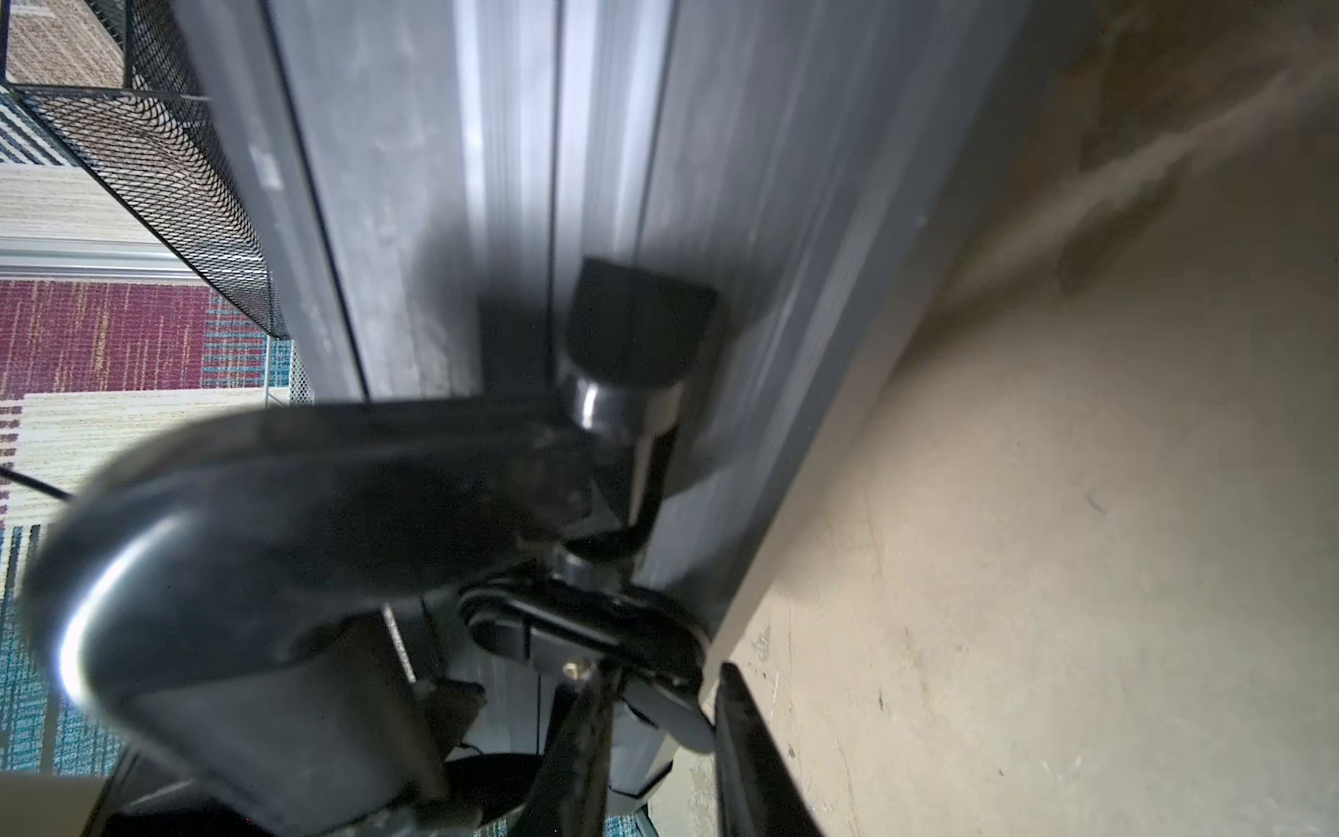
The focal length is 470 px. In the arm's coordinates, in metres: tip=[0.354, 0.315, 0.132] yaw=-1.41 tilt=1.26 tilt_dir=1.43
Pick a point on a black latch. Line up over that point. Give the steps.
Black latch: at (579, 630)
Where the gripper would land: (665, 683)
Gap right in the image ≈ -0.009 m
Gap up in the image ≈ 0.009 m
Image right, in the arm's axes = (cos(yaw), sin(yaw)) = (cos(-1.41), sin(-1.41)) = (0.160, -0.987)
Image up, in the arm's axes = (-sin(yaw), cos(yaw)) = (0.987, 0.160)
Move = gap right * image right + gap up * image up = -0.009 * (0.160, -0.987) + 0.009 * (0.987, 0.160) = (0.007, 0.010) m
New position = tip + move = (0.354, 0.315) + (0.007, 0.010) = (0.361, 0.325) m
Distance to move = sqrt(0.007^2 + 0.010^2) = 0.012 m
Lined up before moving (within 0.02 m)? 0.012 < 0.02, so yes
